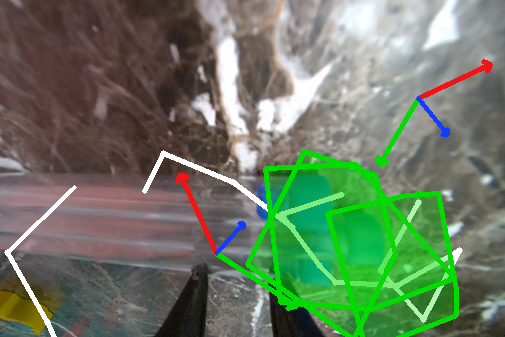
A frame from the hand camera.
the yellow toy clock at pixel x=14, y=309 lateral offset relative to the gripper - Left: 0.19 m.
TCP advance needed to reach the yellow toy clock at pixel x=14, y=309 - 0.04 m.
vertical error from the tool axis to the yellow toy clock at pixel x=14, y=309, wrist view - Down: 0.10 m.
